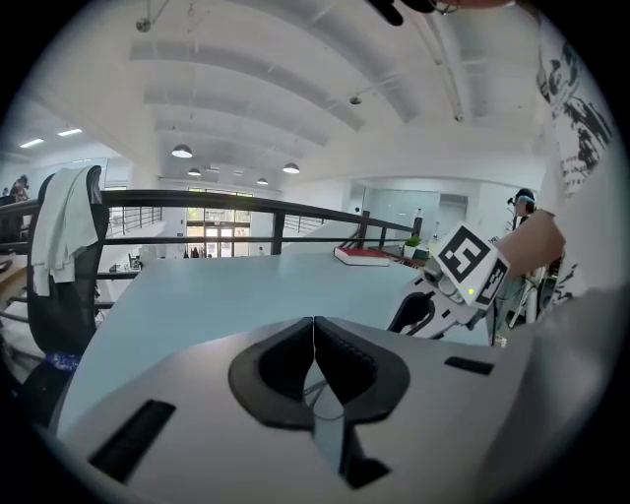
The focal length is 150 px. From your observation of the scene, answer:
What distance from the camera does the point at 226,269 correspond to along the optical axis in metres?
0.467

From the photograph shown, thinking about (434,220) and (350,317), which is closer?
(350,317)

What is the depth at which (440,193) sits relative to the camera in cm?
387.9

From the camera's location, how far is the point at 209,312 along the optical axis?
25.2 cm

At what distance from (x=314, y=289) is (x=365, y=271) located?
33.7cm

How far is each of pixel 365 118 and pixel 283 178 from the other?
14.442 feet

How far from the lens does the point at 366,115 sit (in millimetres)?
3089

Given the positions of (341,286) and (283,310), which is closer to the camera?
(283,310)

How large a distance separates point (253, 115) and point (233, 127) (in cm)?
88.2

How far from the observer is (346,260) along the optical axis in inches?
28.74

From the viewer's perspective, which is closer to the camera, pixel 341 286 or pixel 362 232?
pixel 341 286

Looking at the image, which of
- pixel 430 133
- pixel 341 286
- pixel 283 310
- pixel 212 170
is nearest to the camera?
pixel 283 310

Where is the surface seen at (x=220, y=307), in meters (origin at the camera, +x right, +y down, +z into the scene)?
(-0.201, 0.131, 0.276)

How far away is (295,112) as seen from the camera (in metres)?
3.220

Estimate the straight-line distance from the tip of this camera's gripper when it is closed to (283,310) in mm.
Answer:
236

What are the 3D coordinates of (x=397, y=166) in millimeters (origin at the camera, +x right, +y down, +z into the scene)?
(2165, -2079, 3256)

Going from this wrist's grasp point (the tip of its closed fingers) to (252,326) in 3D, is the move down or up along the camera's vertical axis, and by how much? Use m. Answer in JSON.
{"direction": "down", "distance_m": 0.096}

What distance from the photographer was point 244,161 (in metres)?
5.470

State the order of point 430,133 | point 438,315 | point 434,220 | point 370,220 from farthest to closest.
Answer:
point 434,220, point 430,133, point 370,220, point 438,315

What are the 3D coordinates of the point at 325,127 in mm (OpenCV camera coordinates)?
(365, -3651, 3783)

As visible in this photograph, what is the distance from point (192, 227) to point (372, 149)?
24.538 feet

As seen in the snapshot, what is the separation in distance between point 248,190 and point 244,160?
1.324 meters

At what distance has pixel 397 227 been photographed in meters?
2.015

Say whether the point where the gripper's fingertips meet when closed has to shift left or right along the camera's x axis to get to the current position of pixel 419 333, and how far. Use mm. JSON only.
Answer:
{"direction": "right", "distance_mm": 133}

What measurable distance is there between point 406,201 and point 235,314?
5.756 m

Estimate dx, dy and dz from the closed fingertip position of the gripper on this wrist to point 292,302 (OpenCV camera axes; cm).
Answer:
(-5.8, 8.4, 23.9)

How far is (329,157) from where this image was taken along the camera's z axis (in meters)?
4.722
